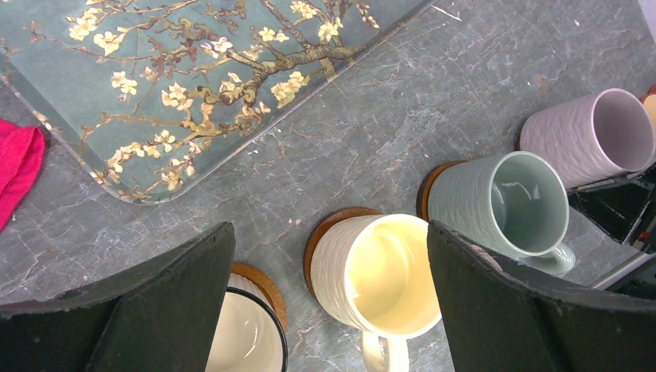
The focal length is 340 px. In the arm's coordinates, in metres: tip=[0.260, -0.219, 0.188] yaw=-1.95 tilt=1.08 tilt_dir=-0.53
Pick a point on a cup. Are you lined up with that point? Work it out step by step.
Cup: at (591, 135)
Spot straight below the gripper: (281, 239)
Gap right in the image ~ 0.289 m
Gap up in the image ~ 0.097 m
Image right, in the arm's axes = (cos(yaw), sin(yaw)) = (cos(-1.95), sin(-1.95)) = (-0.370, -0.929)
Image up, in the arm's axes = (-sin(yaw), cos(yaw)) = (0.929, -0.370)
Move = gap right * image right + gap up * image up = 0.289 * (-0.370, -0.929) + 0.097 * (0.929, -0.370) = (-0.017, -0.304) m
Goal = tip + move = (0.260, -0.219) + (-0.017, -0.304) = (0.243, -0.523) m
Distance to move = sqrt((-0.017)**2 + (-0.304)**2) = 0.304 m
Lined up (within 0.02 m)? 0.304 >= 0.02, so no
